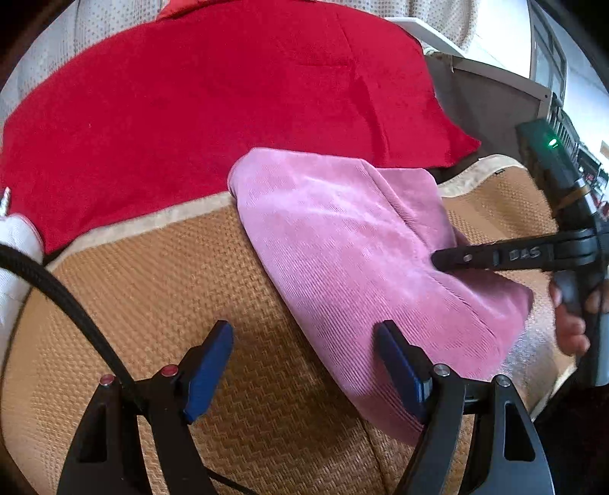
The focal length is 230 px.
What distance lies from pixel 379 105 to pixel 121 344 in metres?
0.618

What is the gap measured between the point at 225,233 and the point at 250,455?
0.255 metres

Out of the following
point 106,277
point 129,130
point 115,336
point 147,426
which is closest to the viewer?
point 147,426

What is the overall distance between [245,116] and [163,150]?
0.164 meters

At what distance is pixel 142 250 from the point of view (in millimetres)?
273

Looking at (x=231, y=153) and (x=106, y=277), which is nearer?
(x=106, y=277)

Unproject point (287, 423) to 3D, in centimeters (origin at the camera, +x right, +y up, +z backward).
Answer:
(-1.3, -12.3, -14.3)

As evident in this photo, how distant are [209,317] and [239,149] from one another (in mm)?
302

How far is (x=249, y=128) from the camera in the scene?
0.366 metres

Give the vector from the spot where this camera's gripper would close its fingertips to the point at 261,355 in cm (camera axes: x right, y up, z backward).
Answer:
(-3.6, -4.5, -5.3)

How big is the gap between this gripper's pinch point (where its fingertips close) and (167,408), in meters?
0.089

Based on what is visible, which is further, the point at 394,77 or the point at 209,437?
the point at 394,77

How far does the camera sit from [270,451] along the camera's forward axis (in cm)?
12.7

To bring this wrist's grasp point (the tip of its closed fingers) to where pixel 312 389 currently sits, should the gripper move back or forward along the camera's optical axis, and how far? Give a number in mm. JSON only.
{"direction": "forward", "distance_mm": 34}

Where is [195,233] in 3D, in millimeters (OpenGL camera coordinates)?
(-150, 37, -294)

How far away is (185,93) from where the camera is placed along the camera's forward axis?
1.039 feet

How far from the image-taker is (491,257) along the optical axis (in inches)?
4.62

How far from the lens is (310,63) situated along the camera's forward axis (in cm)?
36.0

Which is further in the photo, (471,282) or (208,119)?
(208,119)

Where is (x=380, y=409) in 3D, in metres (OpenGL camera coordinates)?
(0.042, -0.081, -0.103)

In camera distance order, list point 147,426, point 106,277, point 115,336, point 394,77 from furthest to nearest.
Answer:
point 394,77, point 106,277, point 115,336, point 147,426

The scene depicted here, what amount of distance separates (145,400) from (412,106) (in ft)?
2.233

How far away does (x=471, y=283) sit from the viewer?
156 mm

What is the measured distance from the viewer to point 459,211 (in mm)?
384

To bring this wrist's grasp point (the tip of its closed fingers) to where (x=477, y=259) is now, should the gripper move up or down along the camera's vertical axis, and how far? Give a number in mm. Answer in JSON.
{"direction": "up", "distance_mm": 36}

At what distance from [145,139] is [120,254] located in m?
0.222

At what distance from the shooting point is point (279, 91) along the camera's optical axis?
36.4 cm
